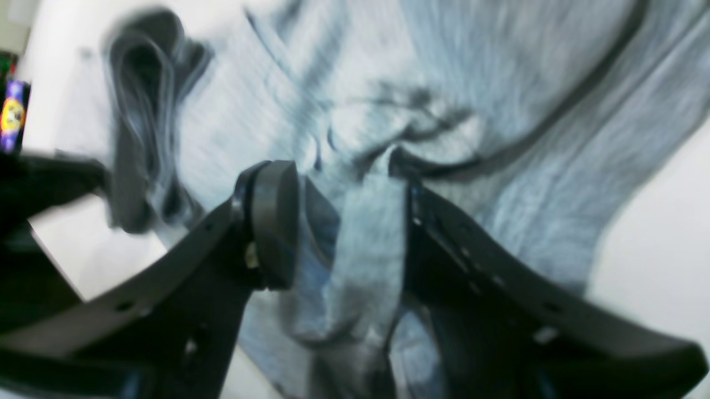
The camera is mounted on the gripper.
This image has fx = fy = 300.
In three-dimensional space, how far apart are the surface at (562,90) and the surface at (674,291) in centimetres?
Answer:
6.3
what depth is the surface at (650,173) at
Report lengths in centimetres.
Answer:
8.2
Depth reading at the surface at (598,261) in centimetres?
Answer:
8.6
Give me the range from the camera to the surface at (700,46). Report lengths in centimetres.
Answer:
7.7
